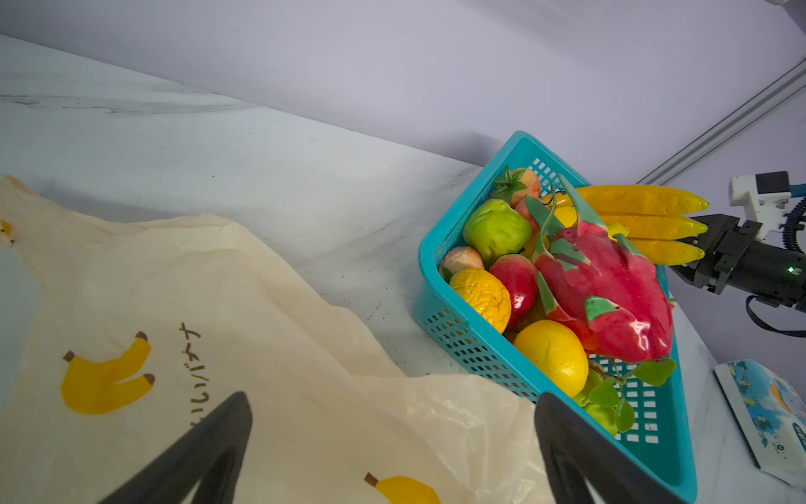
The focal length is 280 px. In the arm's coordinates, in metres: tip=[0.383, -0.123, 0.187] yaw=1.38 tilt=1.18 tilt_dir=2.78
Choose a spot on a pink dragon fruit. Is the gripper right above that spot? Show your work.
Pink dragon fruit: at (611, 288)
Spot straight below the gripper: (310, 459)
Error right in the picture ≈ 0.222 m
Error up in the picture ≈ 0.110 m
Picture right, in the arm's axes = (cos(yaw), sin(yaw)) = (cos(1.38), sin(1.38)) = (0.190, 0.982)
Picture up, in the arm's axes = (-sin(yaw), cos(yaw)) = (-0.982, 0.190)
Move = error right × picture right + error up × picture up = 0.222 × (0.190, 0.982) + 0.110 × (-0.982, 0.190) = (-0.066, 0.239) m
New position = tip + move = (0.383, -0.123) + (-0.066, 0.239) = (0.317, 0.116) m
Length of the move = √((-0.066)² + 0.239²) = 0.248 m
Lined up (within 0.02 m)? 0.248 ≥ 0.02, so no
